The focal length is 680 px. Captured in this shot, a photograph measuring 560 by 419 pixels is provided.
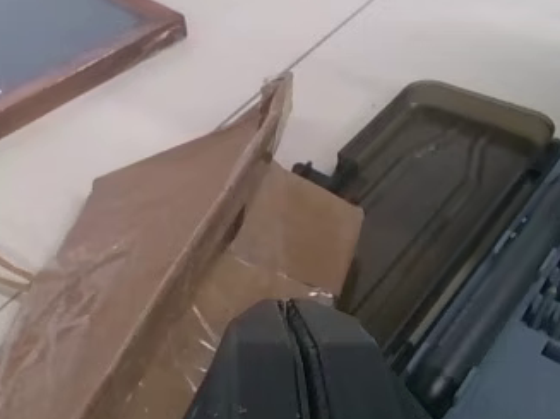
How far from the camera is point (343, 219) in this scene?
0.957ft

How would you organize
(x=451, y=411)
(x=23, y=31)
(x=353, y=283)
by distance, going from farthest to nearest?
(x=23, y=31)
(x=353, y=283)
(x=451, y=411)

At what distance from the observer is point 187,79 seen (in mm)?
415

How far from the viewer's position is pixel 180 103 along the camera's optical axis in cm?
39.7

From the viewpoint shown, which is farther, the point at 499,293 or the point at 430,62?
the point at 430,62

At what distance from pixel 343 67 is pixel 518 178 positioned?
137 millimetres

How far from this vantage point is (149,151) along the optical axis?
36.6cm

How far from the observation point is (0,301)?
0.953 feet

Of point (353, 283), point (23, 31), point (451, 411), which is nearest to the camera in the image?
point (451, 411)

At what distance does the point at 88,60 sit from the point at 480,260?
26.6cm

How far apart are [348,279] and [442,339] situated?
0.049 meters

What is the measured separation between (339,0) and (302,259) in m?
0.262

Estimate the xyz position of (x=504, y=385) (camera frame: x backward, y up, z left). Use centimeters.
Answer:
(-23.4, -6.1, -7.6)

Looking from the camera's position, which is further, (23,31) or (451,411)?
(23,31)

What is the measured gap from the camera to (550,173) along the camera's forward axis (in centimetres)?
31.3

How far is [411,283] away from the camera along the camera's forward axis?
277mm

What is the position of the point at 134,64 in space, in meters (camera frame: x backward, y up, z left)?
(-0.432, 0.091, 0.093)

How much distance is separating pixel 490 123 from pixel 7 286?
0.247 metres

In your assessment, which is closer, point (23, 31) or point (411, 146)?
point (411, 146)

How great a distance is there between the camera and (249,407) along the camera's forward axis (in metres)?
0.067

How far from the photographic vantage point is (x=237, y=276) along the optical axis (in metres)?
0.254

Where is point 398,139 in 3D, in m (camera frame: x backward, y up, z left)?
(-0.352, 0.034, -0.058)

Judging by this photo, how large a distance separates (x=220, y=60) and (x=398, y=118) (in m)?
0.126
